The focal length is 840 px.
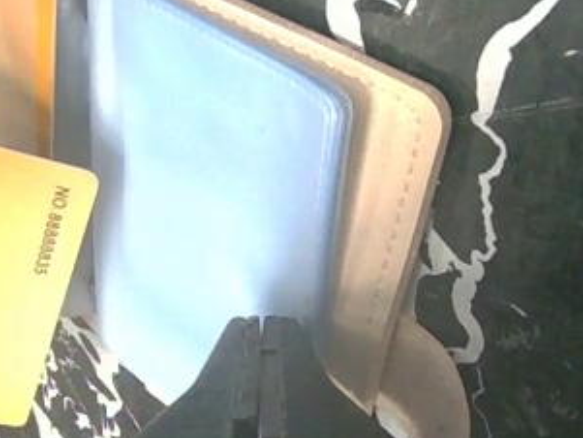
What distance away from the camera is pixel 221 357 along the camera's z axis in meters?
0.117

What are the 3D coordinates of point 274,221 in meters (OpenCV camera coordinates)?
(-0.003, 0.000, 0.142)

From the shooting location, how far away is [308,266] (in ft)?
0.459

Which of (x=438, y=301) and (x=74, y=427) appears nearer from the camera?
(x=438, y=301)

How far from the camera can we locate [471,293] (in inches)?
5.01

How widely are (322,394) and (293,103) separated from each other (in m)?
0.047

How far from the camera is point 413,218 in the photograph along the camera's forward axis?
4.93 inches

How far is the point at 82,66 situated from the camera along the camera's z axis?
0.161 metres

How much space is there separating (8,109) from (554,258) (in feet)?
0.388

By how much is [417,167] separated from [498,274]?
2.0cm

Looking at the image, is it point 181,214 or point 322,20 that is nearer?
point 322,20

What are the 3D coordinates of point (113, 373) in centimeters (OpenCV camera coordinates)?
(-4.8, 4.1, 22.4)

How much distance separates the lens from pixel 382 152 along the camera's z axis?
124 millimetres

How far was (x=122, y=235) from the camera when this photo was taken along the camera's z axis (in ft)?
0.576

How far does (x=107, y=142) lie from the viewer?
0.544ft

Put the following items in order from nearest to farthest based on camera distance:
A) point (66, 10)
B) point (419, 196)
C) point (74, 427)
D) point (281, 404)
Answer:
point (281, 404), point (419, 196), point (66, 10), point (74, 427)

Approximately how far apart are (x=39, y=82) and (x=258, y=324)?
0.071m

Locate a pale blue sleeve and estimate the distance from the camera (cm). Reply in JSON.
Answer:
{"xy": [217, 188], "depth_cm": 14.9}
